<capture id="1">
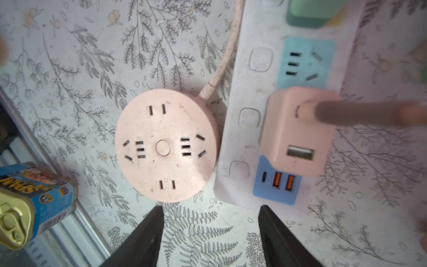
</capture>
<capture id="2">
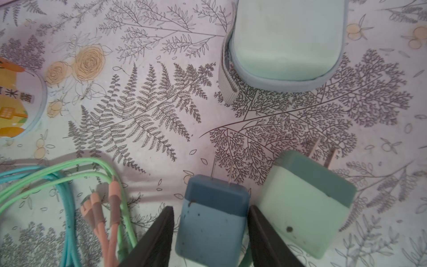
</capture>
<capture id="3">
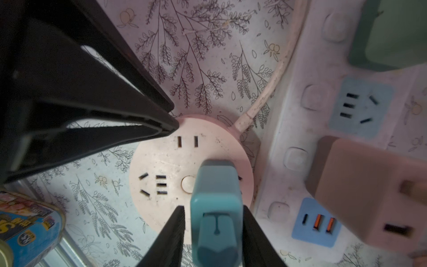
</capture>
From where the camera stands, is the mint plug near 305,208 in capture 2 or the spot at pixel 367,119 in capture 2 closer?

It looks like the mint plug near 305,208 in capture 2 is nearer.

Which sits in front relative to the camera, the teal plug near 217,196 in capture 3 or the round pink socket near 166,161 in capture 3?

The teal plug is the nearer one.

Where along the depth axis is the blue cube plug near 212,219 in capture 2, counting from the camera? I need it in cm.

Roughly 9.0 cm from the viewpoint.

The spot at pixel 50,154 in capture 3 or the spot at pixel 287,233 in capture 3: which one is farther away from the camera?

The farther one is the spot at pixel 287,233 in capture 3.

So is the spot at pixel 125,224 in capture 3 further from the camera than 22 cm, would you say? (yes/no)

no

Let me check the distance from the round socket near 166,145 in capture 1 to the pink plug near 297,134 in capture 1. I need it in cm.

That's roughly 10.7 cm.

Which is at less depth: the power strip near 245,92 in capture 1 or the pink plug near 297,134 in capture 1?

The pink plug, it seems.

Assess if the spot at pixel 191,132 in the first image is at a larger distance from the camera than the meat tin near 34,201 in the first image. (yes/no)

no

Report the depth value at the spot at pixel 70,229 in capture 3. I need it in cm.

The camera is 16.7 cm from the spot at pixel 70,229 in capture 3.

